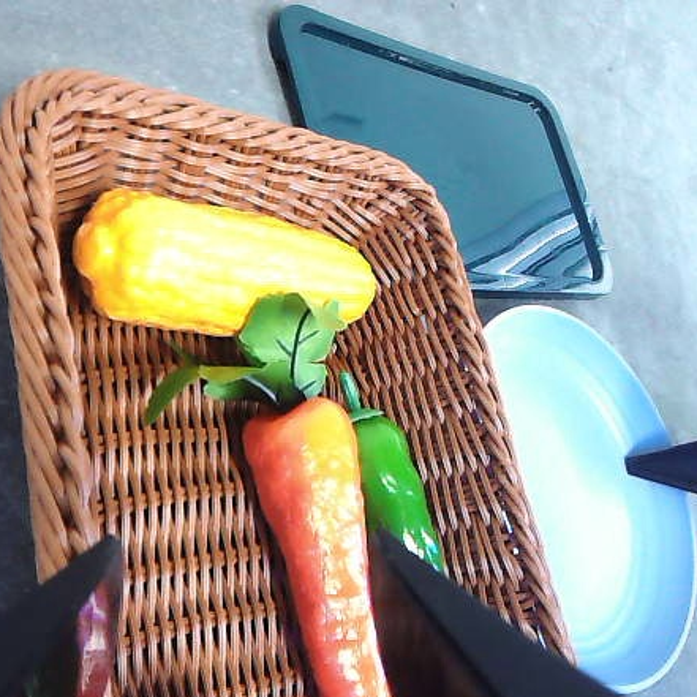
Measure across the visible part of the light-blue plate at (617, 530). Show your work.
True size ≈ 20.5 cm
Opposite edges: (551, 308), (660, 675)
Size in pixels = √((660 − 551)² + (675 − 308)²) = 383 px
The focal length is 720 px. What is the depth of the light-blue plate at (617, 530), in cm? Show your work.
Distance = focal length × true size ÷ size in pixels = 720 × 20.5 ÷ 383 = 38.5 cm
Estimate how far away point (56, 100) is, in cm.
21.4
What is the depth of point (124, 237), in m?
0.22
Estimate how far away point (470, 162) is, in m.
0.46
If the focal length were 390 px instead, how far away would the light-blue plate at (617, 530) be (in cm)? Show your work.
Distance = focal length × true size ÷ size in pixels = 390 × 20.5 ÷ 383 = 20.9 cm
